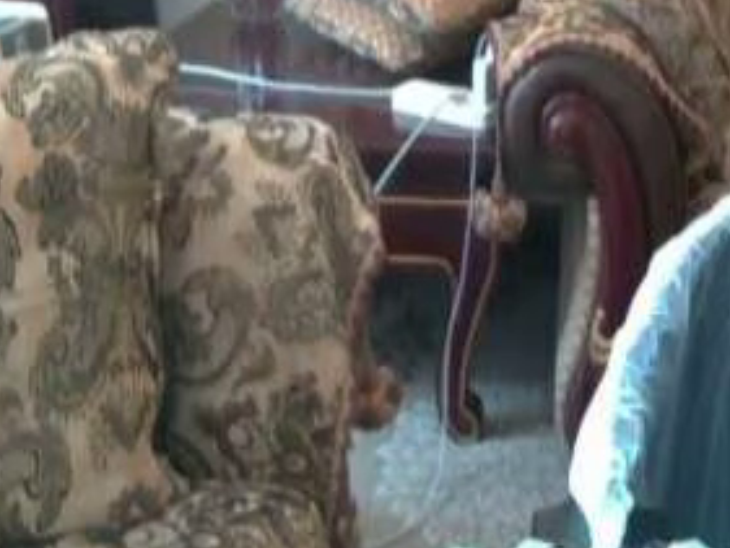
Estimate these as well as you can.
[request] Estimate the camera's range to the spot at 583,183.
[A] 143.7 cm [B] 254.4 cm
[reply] A
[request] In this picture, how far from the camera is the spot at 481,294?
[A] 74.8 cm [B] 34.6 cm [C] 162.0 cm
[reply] C
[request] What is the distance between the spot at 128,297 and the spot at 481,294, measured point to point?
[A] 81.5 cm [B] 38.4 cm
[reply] A
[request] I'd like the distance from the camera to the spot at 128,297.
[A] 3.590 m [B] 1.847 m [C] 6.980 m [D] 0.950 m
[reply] D
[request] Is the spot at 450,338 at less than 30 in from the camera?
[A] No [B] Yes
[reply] A
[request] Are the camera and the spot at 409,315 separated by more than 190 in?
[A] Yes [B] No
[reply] B
